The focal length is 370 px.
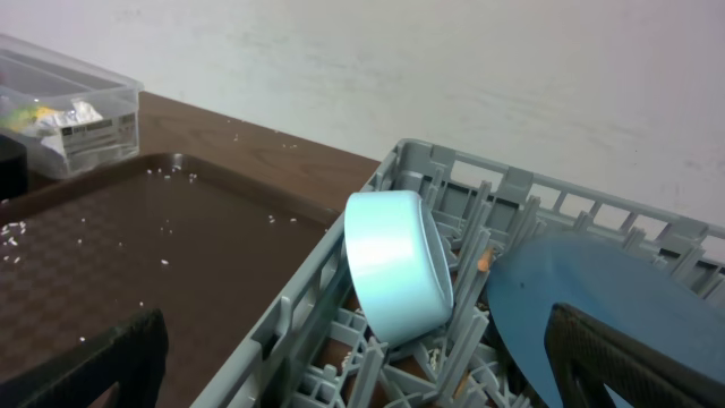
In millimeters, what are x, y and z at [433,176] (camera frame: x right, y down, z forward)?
(94, -33, 469)

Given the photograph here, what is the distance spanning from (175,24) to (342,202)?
46.6 cm

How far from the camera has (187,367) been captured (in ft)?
0.835

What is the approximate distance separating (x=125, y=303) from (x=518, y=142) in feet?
1.753

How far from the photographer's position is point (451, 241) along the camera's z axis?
16.94 inches

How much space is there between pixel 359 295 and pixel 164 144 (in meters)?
0.453

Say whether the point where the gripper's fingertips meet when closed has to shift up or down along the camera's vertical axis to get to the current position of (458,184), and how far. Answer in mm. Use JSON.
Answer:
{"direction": "up", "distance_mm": 58}

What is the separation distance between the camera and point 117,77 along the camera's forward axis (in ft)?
1.567

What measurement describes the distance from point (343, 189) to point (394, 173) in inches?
4.26

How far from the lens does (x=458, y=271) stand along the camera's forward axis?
38.9cm

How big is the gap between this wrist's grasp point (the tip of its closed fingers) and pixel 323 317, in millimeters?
180

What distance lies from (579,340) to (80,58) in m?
0.961

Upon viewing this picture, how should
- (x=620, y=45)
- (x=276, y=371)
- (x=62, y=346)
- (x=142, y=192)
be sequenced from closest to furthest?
(x=276, y=371) < (x=62, y=346) < (x=142, y=192) < (x=620, y=45)

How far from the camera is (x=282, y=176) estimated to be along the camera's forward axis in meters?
0.528

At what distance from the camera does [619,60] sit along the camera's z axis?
48.0cm

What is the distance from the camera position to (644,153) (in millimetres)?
514

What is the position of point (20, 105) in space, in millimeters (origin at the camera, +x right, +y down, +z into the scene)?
(-353, -100, 380)

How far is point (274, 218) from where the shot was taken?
1.405 ft

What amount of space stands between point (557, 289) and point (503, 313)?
0.038 metres

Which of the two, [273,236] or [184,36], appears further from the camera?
[184,36]

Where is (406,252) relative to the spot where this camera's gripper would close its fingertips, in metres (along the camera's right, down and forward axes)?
(0.029, -0.004, 0.135)

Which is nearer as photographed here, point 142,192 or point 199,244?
point 199,244

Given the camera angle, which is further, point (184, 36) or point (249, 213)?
point (184, 36)

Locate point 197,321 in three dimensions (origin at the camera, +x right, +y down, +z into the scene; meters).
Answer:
(-0.127, 0.094, 0.288)

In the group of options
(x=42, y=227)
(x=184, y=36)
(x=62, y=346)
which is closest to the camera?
(x=62, y=346)

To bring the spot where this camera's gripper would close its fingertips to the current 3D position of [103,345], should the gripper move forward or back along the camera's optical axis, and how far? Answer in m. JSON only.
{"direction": "back", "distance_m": 0.023}

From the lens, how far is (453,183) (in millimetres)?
468
